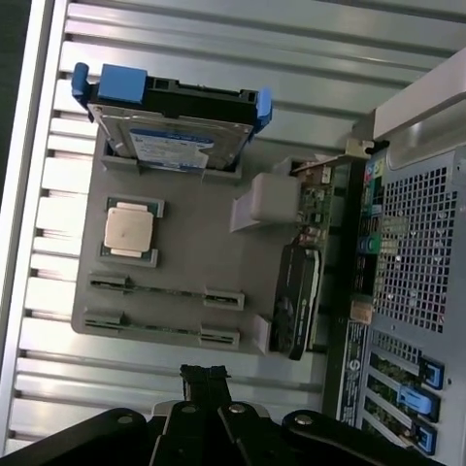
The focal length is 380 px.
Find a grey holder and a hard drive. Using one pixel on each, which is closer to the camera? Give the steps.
Grey holder: at (196, 244), depth ≈ 37.1 cm
Hard drive: at (168, 136), depth ≈ 26.5 cm
Comparison: 26.5 < 37.1
Closer: hard drive
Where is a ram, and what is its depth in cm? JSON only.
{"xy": [162, 331], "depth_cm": 34.9}
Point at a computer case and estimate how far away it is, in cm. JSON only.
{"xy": [434, 244], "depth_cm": 25.8}
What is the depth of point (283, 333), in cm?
32.1
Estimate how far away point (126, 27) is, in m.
0.387
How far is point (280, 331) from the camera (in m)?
0.328
